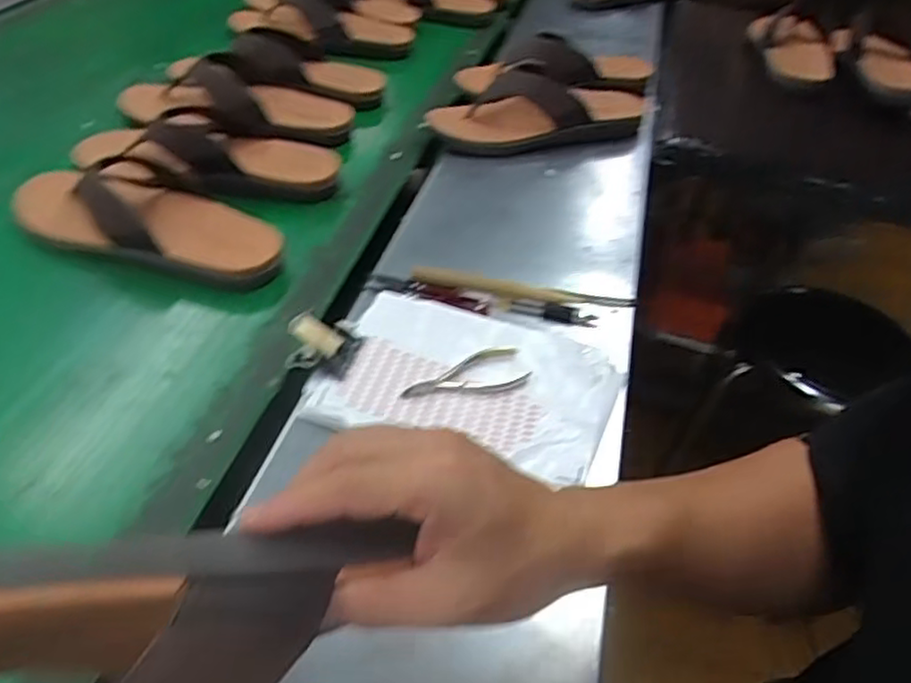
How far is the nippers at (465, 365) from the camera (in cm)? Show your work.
Endpoints: (406, 388), (529, 376)
Real size ~ 9.9 cm
Size in pixels = sqrt((529 - 406)**2 + (388 - 376)**2) = 124 px
Focal length ~ 690 px
Depth = focal length * real size / size in pixels = 690 * 9.9 / 124 = 55.1 cm
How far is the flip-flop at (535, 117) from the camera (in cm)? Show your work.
Endpoints: (427, 127), (642, 96)
Real size ~ 27.0 cm
Size in pixels = sqrt((642 - 427)**2 + (127 - 96)**2) = 217 px
Depth = focal length * real size / size in pixels = 690 * 27.0 / 217 = 85.9 cm
